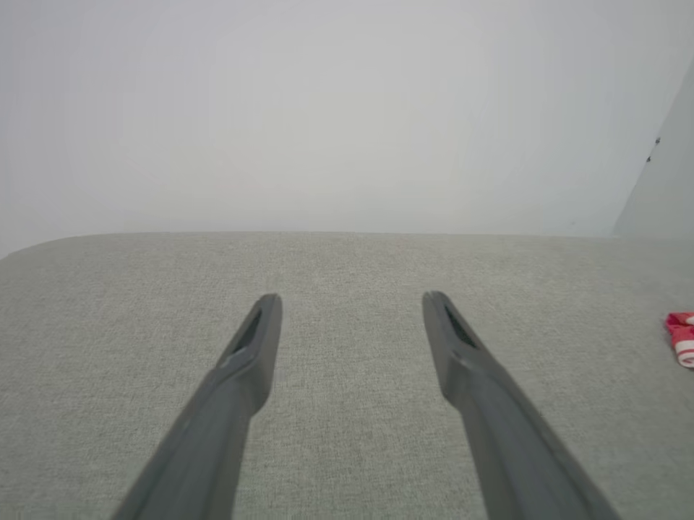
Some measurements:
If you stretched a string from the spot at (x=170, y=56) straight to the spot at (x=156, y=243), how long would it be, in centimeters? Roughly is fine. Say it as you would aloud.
Twenty-seven centimetres.

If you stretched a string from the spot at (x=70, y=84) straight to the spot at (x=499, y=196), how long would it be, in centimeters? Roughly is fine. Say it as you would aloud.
Seventy-three centimetres.

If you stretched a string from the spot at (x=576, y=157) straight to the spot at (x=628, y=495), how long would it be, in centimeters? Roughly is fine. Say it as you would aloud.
Sixty-three centimetres.

